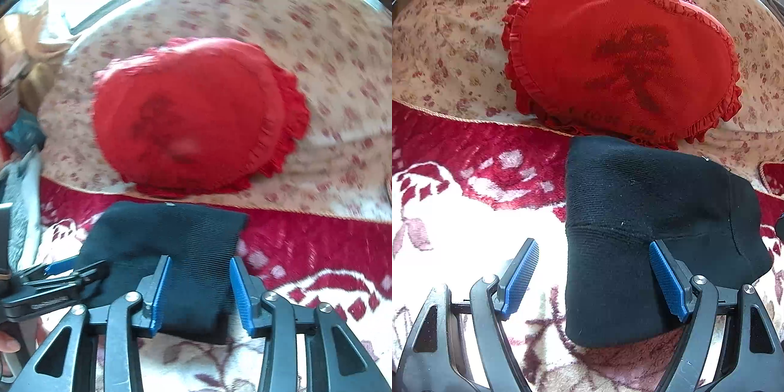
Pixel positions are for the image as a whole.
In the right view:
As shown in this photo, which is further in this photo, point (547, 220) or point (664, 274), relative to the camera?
point (547, 220)

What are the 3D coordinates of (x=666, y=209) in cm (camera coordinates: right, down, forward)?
(6.0, 1.0, 13.2)

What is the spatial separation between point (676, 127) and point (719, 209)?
173 millimetres

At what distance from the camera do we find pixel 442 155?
0.191 meters

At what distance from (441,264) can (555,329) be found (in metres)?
0.117

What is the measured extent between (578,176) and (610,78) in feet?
0.529

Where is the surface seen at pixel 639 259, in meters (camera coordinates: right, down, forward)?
(0.032, 0.040, 0.108)

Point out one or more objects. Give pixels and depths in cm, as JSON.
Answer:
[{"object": "red ruffled cushion", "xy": [625, 66], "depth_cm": 19.1}, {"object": "black knit pants", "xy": [643, 216], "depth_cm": 12.3}]

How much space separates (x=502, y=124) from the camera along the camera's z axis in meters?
0.236

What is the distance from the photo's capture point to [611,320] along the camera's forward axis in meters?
0.087

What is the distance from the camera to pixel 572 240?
106 mm

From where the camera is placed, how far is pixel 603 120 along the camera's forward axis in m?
0.255

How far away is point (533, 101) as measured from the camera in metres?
0.259

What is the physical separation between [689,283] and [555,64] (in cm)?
25.9

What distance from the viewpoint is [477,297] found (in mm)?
60

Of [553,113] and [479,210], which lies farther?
[553,113]

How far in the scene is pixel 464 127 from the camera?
0.730 feet

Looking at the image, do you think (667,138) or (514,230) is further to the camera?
(667,138)
